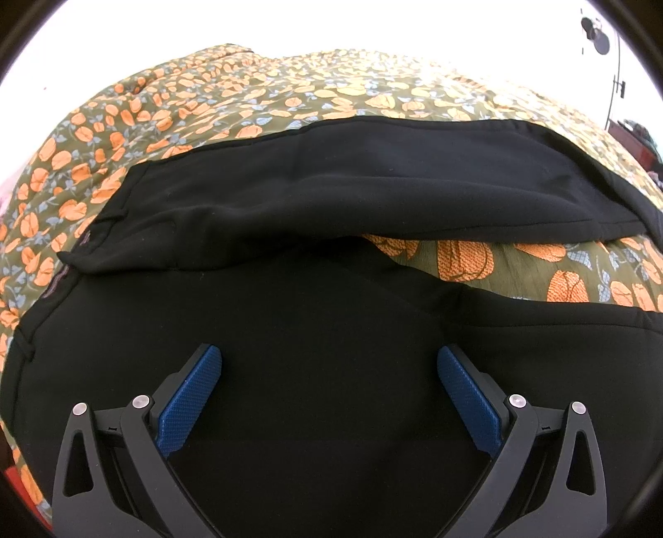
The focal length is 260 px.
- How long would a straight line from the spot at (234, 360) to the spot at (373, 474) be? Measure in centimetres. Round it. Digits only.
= 7
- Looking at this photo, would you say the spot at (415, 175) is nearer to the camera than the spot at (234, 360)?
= nope
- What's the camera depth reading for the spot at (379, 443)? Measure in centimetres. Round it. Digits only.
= 8
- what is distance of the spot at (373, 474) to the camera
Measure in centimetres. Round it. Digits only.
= 7
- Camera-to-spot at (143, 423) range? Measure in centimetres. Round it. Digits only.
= 5
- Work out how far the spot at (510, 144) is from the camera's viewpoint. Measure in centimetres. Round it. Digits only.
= 18
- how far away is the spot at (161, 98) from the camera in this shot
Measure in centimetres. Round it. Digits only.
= 48
